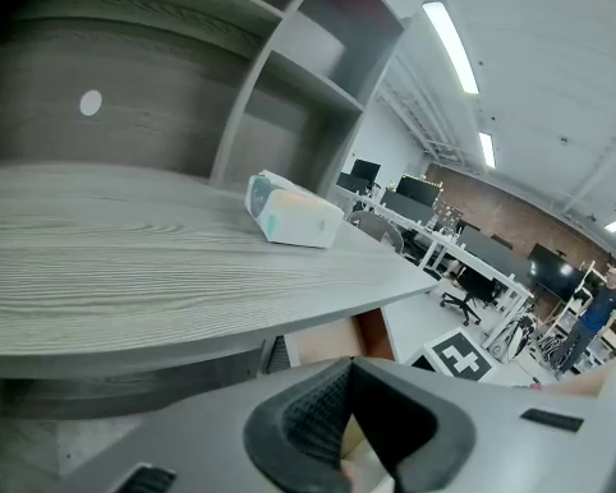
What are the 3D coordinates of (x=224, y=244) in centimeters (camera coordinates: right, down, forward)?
(-7.4, -0.2, 17.0)

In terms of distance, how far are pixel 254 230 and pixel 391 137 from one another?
176.24 inches

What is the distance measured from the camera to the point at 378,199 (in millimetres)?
2687

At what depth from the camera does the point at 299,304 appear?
5.09 inches

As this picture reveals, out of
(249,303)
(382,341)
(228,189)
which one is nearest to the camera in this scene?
(249,303)

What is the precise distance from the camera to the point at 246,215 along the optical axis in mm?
262

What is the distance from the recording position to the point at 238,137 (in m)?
0.415

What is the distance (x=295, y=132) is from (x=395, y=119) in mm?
4195

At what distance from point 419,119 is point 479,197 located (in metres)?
2.244

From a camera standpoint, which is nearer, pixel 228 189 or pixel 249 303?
pixel 249 303

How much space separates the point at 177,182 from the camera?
30.5 cm

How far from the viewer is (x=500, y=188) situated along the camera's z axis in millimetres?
2954

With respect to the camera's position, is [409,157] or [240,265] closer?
[240,265]

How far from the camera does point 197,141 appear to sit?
0.374m

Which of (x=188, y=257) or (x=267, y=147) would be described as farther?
(x=267, y=147)

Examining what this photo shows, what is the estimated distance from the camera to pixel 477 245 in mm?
1508

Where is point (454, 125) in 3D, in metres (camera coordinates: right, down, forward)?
(2.575, -2.352, 2.656)

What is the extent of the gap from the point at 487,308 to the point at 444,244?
220.3 cm

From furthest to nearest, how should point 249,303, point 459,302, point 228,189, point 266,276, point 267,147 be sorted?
point 459,302, point 267,147, point 228,189, point 266,276, point 249,303

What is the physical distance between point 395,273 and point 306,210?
0.156 metres

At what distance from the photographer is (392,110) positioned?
3.272m

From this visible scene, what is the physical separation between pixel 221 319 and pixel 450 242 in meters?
2.317

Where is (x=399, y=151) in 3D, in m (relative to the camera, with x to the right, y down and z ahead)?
(1.982, -2.220, 3.853)
